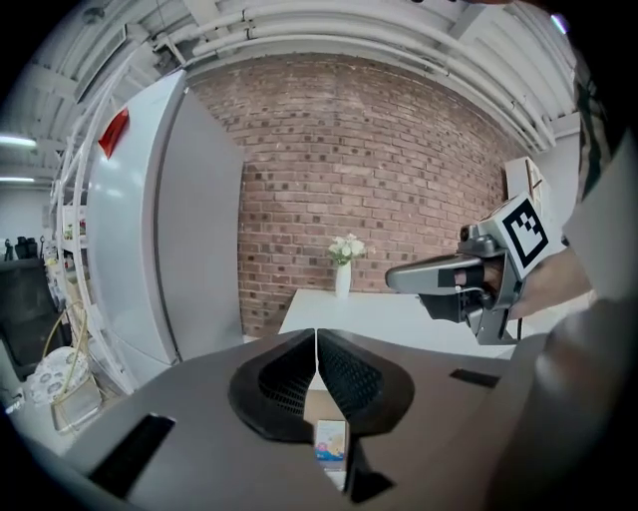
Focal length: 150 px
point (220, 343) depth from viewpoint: 606mm.
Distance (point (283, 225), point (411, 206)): 789mm.
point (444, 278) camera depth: 122mm.
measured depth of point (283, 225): 837mm.
